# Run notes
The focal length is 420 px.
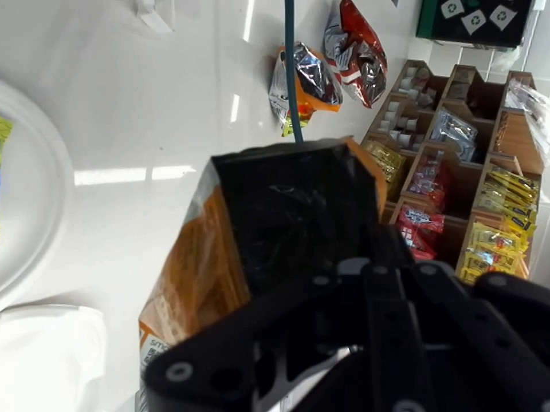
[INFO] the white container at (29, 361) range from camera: 12.0 in
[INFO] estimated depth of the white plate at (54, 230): 11.6 in
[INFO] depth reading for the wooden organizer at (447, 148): 35.4 in
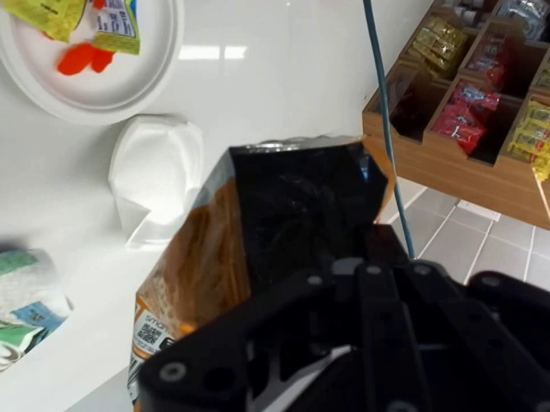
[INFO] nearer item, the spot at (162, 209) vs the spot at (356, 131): The spot at (162, 209)
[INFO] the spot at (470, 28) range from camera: 35.6 in
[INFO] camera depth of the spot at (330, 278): 4.8 in
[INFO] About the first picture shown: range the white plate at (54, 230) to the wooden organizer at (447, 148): 32.0 in
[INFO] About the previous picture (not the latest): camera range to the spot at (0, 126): 9.6 in
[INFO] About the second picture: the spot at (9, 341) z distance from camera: 12.5 in
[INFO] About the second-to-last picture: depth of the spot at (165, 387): 3.2 in
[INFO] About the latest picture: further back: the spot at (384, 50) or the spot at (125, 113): The spot at (384, 50)
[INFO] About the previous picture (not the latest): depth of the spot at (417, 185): 32.9 in
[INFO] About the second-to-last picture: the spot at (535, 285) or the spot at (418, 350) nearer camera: The spot at (418, 350)
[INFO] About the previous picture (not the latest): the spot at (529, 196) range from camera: 31.5 in
